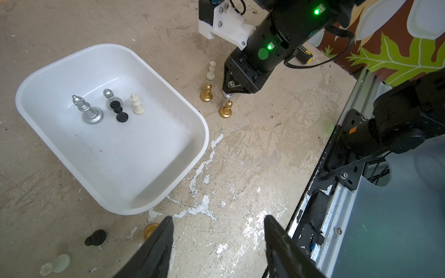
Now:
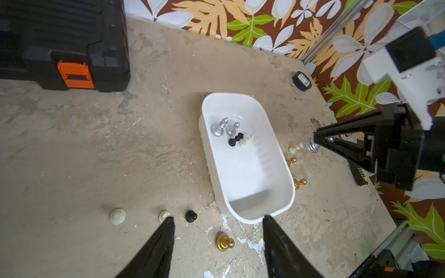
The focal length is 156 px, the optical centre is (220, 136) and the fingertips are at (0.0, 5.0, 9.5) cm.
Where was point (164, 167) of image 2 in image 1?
[35, 208]
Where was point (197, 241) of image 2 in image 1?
[121, 255]
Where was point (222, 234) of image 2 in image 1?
[149, 226]
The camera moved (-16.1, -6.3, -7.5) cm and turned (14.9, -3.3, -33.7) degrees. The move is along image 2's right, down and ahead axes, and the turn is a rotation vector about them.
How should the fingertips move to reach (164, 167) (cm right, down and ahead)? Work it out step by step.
Match in image 1: (35, 208)
Lens distortion: small
Without the rotation = (35, 208) rotated by (-14.9, 3.3, 33.7) degrees = (26, 134)
Shift in x = 26 - 164 = -138 px
Pixels from centre = 26 - 220 = -194 px
Depth = (focal length * move right - pixels from centre * move ahead) / shift = (156 * (-16.1) - (-194) * (-7.5)) / (-138) = (-2511.6 - 1455) / (-138) = -3966.6 / (-138) = 28.7 cm
Right of the camera: about -10.4 cm
Down from the camera: about 5.4 cm
From the fingertips = (right, down, depth) - fingertips = (-10.4, 5.4, 28.7) - (0.0, 5.0, 9.5) = (-10.4, 0.4, 19.2) cm
Between the fingers? no
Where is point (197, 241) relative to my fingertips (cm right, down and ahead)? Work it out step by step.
Match in image 1: (121, 255)
Lens distortion: small
Without the rotation = (121, 255) rotated by (-14.9, 3.3, 33.7) degrees = (47, 230)
Shift in x = 47 - 197 = -150 px
Pixels from centre = 47 - 220 = -173 px
Depth = (focal length * move right - pixels from centre * move ahead) / shift = (156 * (-16.1) - (-173) * (-7.5)) / (-150) = (-2511.6 - 1297.5) / (-150) = -3809.1 / (-150) = 25.4 cm
Right of the camera: about -3.8 cm
Down from the camera: about 16.1 cm
From the fingertips = (right, down, depth) - fingertips = (-3.8, 16.1, 25.4) - (0.0, 5.0, 9.5) = (-3.8, 11.1, 15.9) cm
Between the fingers? no
